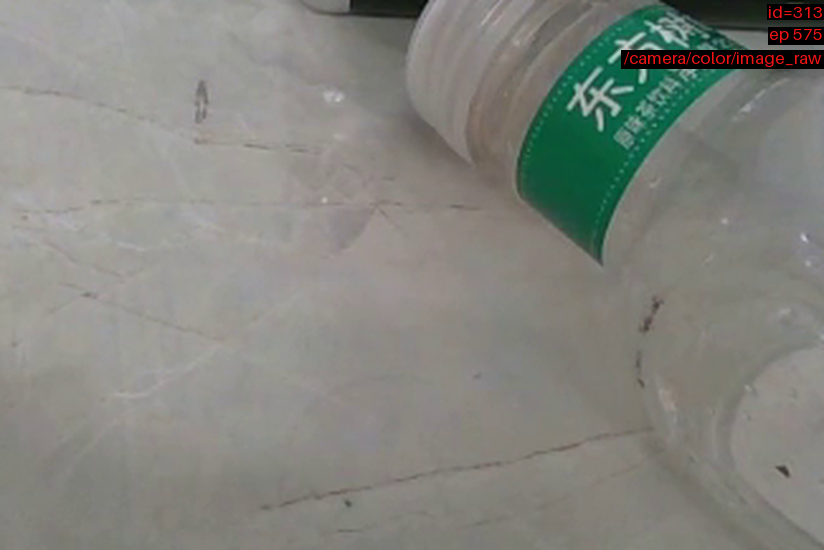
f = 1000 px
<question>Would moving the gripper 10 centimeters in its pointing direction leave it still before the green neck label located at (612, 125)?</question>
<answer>nope</answer>
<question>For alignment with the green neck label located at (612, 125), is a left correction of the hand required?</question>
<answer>nope</answer>
